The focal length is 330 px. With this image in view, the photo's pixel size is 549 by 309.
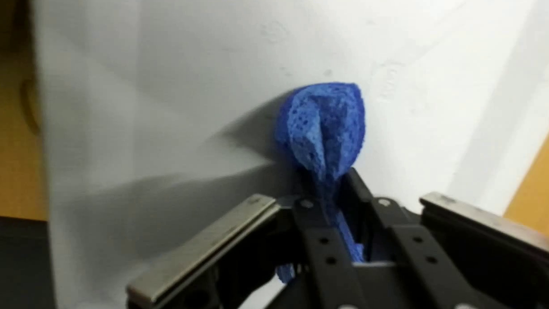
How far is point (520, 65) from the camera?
173 mm

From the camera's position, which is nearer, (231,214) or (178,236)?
(231,214)

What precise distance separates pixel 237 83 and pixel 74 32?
73 millimetres

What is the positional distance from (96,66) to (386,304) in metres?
0.148

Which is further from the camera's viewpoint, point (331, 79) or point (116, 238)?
point (116, 238)

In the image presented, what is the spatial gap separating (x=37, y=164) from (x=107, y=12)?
0.816 feet

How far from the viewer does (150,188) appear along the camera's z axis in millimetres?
177

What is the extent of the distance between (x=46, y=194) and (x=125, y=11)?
102 millimetres

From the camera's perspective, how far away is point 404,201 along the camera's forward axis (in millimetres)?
203

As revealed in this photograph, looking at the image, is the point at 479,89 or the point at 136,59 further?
the point at 479,89

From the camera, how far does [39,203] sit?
1.098 feet

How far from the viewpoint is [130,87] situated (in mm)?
154

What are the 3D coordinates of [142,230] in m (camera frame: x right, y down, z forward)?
(-0.075, 0.043, 0.187)

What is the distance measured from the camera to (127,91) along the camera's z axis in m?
0.155

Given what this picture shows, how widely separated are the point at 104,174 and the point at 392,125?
0.507 feet

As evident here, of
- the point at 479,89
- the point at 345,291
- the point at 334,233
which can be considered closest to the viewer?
the point at 345,291

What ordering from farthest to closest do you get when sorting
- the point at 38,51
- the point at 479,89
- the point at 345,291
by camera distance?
1. the point at 479,89
2. the point at 38,51
3. the point at 345,291

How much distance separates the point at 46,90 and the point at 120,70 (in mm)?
34

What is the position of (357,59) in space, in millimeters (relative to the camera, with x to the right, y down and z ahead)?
(41, -47, 163)

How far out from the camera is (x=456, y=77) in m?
0.172

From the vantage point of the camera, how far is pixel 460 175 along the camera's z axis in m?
0.198

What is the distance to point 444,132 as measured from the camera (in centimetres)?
18.5

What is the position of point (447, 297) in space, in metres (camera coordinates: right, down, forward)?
(0.038, 0.032, 0.073)
